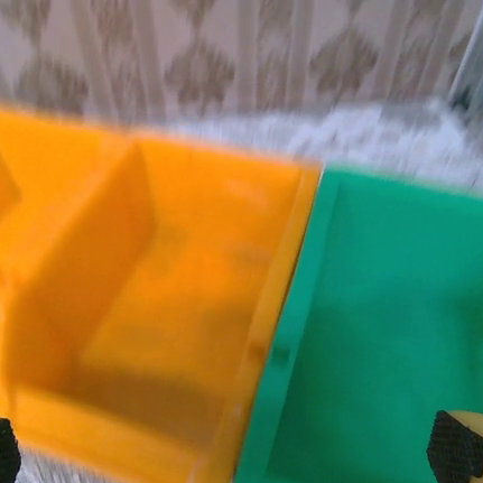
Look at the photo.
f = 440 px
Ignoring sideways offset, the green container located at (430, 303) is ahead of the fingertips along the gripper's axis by 7 inches.
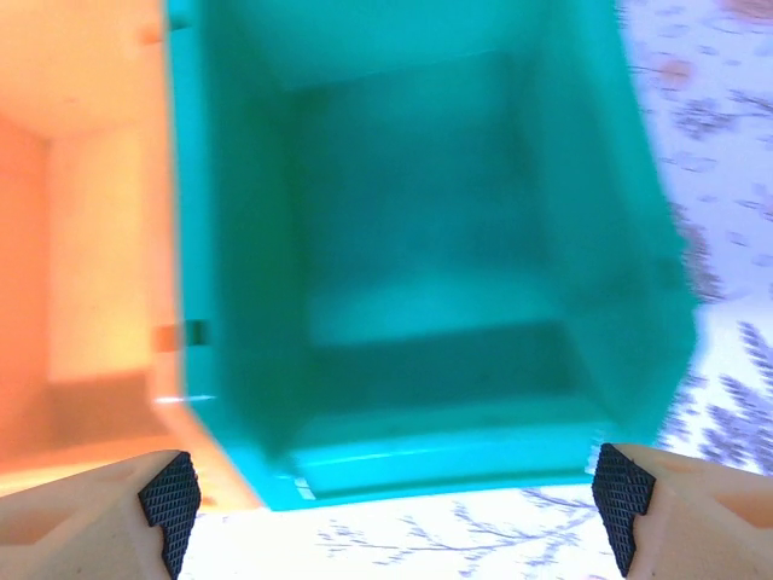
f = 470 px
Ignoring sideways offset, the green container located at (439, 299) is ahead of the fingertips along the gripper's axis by 4 inches.
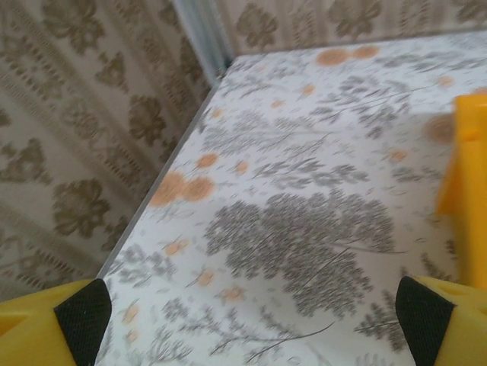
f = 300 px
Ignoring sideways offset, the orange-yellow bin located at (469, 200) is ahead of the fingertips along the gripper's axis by 2 inches.
